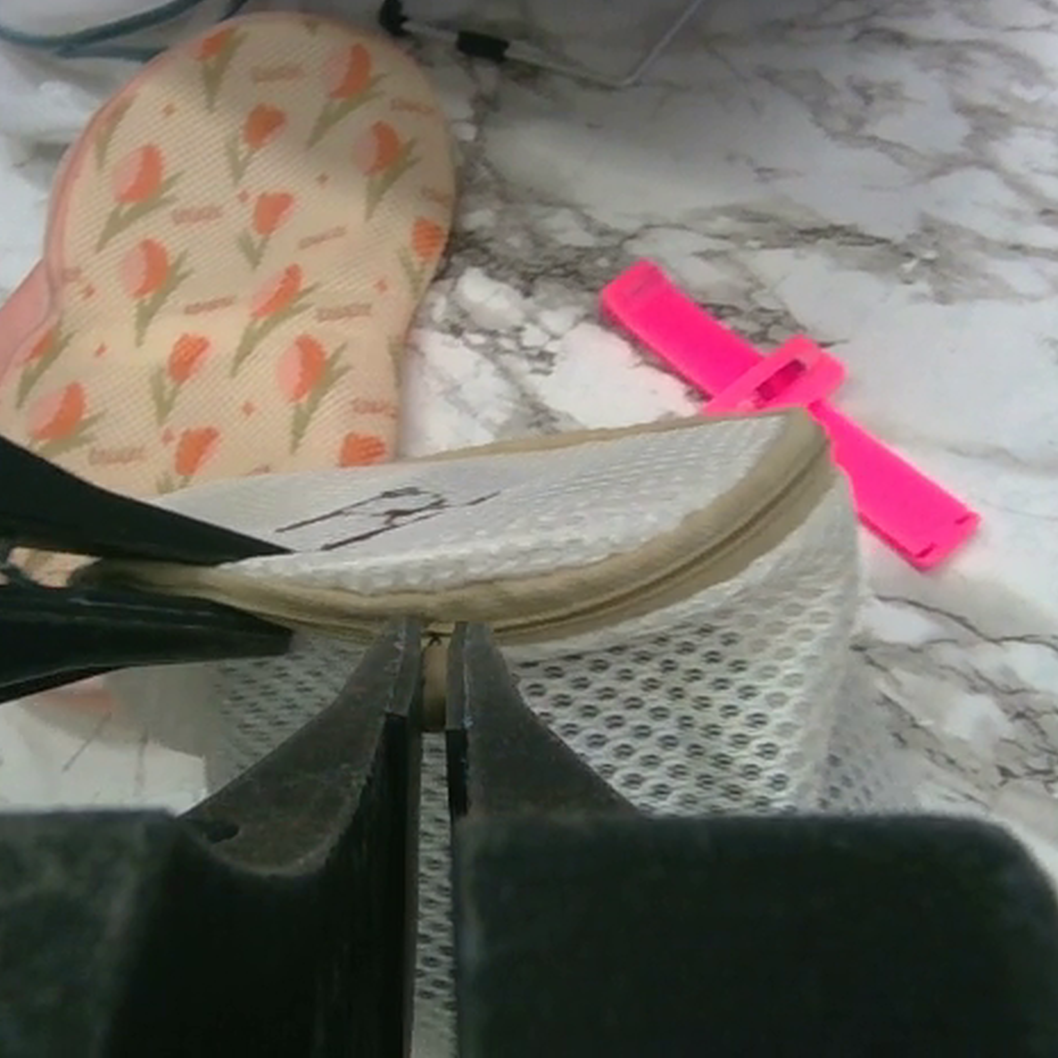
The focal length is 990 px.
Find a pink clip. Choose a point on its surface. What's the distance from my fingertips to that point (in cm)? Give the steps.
Where the fingertips would meet: pixel (437, 640), depth ≈ 14.9 cm
Pink clip: pixel (913, 513), depth ≈ 31.7 cm
Forward = object depth - fingertip depth = 31.7 - 14.9 = 16.8 cm
Right of the fingertips ≈ 14.5 cm
Down from the fingertips ≈ -2.0 cm
Distance = sqrt(forward^2 + right^2 + down^2) = sqrt(16.8^2 + 14.5^2 + (-2.0)^2) = 22.3 cm
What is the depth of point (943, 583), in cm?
31.1
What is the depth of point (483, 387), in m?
0.387
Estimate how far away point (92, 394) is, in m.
0.400
